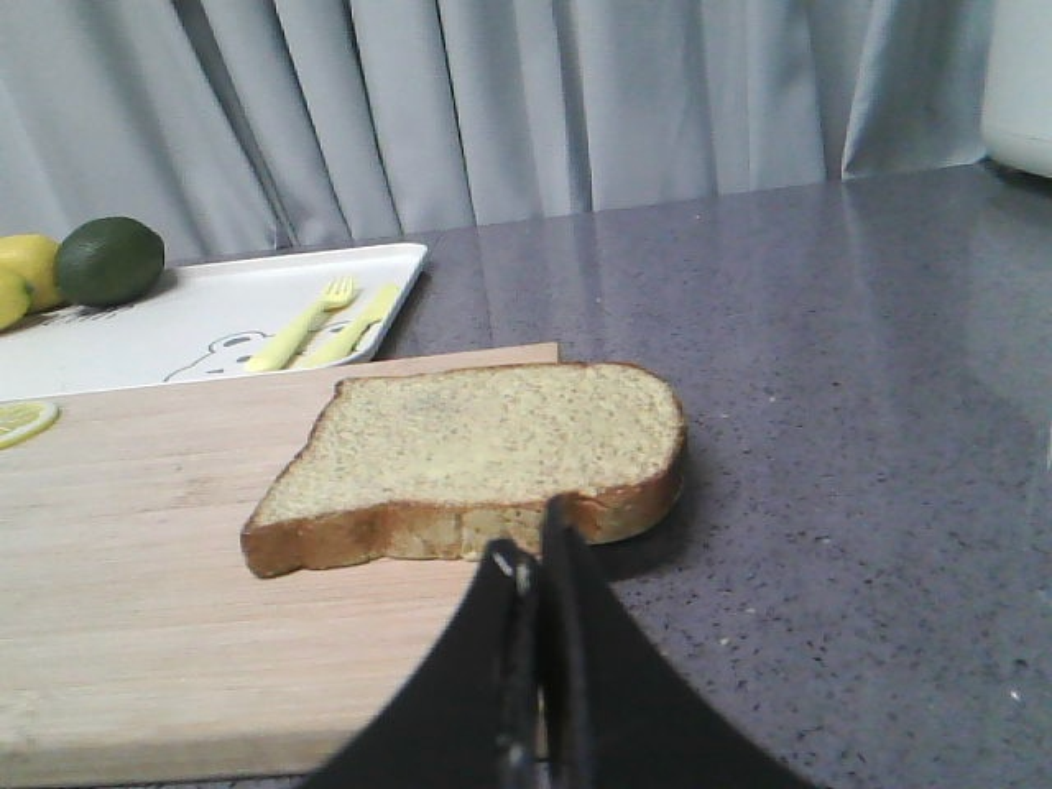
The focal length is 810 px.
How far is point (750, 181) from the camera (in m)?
0.73
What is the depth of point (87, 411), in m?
0.41
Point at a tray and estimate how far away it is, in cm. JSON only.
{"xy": [209, 313], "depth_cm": 59.7}
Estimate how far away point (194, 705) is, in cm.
21.1
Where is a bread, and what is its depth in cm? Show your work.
Pixel: (418, 467)
Edge pixels: (275, 480), (683, 444)
Size in the image = √((683 - 275)² + (480 - 444)²) = 410 px
Physical size ≈ 14.0 cm
Depth = focal length × physical size / size in the image = 810 × 14.0 / 410 = 27.7 cm
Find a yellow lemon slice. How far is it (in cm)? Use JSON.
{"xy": [27, 418], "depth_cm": 40.3}
